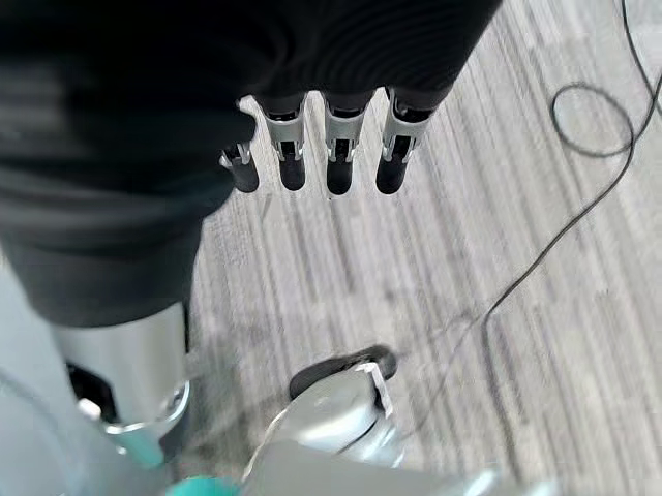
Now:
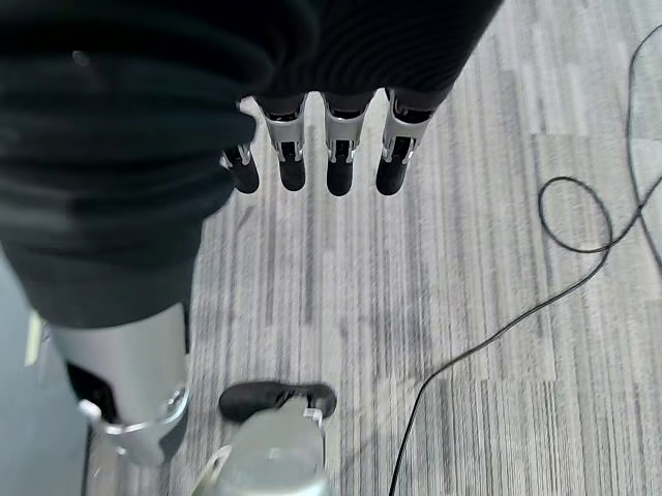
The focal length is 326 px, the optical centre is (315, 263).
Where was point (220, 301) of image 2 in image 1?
[263, 290]
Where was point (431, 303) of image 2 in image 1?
[467, 243]
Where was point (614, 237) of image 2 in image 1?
[635, 132]
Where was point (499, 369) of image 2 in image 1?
[549, 292]
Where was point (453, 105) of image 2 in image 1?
hidden
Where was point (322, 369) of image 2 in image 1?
[375, 332]
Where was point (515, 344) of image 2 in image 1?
[560, 263]
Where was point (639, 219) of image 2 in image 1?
[656, 109]
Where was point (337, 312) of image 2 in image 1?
[377, 275]
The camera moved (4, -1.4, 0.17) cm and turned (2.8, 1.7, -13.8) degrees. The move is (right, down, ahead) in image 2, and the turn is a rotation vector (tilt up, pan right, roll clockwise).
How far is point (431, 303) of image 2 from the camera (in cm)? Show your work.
Match in image 1: (467, 243)
Lens distortion: small
With the camera's turn undone = (467, 243) rotated by (-2.8, -1.7, 13.8) degrees = (454, 294)
Disparity in x = 454 - 431 = 23 px
Pixels from centre = 454 - 315 = 139 px
Depth = (focal length * move right - pixels from centre * move ahead) / disparity = (326 * 4 - 139 * 0.17) / 23 = (1304 - 23.63) / 23 = 1280.37 / 23 = 55.7 cm
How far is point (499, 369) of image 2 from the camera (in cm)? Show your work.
Match in image 1: (549, 292)
Lens distortion: small
With the camera's turn undone = (549, 292) rotated by (-2.8, -1.7, 13.8) degrees = (522, 361)
Disparity in x = 522 - 499 = 23 px
Pixels from centre = 522 - 315 = 207 px
Depth = (focal length * move right - pixels from centre * move ahead) / disparity = (326 * 4 - 207 * 0.17) / 23 = (1304 - 35.19) / 23 = 1268.81 / 23 = 55.2 cm
